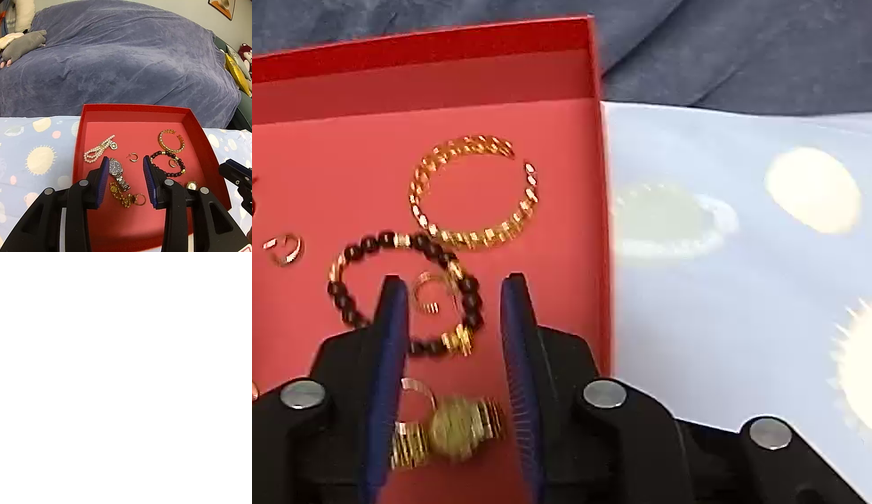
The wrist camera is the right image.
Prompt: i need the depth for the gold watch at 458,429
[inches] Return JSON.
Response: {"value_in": 7.0}

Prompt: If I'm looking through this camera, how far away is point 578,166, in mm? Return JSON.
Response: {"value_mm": 245}

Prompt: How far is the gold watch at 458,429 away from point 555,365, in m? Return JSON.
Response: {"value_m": 0.094}

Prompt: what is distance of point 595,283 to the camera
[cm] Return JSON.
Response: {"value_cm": 21.6}

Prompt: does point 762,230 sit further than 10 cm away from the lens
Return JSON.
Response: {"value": true}

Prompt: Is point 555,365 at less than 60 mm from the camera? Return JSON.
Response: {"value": false}

